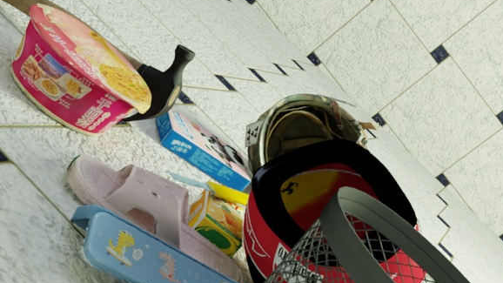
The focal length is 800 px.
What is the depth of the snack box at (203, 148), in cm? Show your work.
Opposite edges: (162, 115), (246, 188)
Physical span ≈ 17.0 cm
Span in pixels = √((246 - 162)² + (188 - 115)²) = 111 px
Distance = focal length × physical span / span in pixels = 800 × 17.0 / 111 = 122.5 cm
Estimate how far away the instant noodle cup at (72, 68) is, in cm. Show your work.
Opposite edges: (29, 7), (148, 108)
Physical span ≈ 19.5 cm
Span in pixels = √((148 - 29)² + (108 - 7)²) = 156 px
Distance = focal length × physical span / span in pixels = 800 × 19.5 / 156 = 100.0 cm
